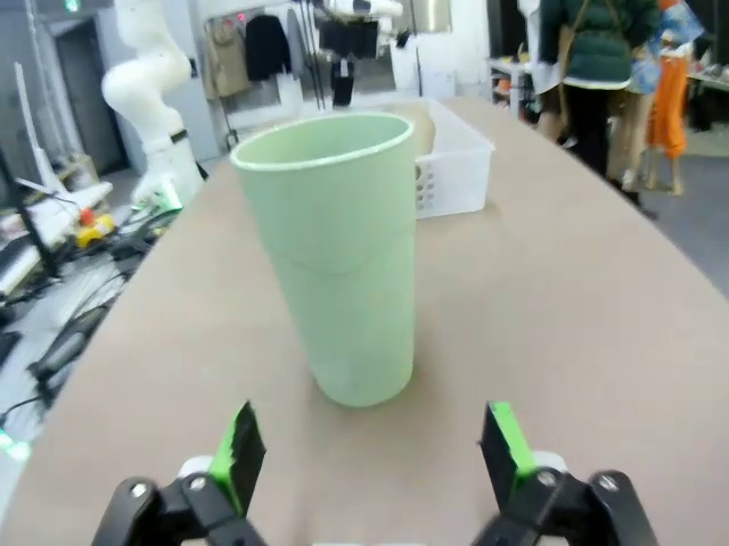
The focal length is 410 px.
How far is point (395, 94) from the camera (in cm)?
366.5
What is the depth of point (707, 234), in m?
1.78
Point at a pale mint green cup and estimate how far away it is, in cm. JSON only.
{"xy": [327, 181], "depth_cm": 15.7}
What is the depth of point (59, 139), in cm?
273.5
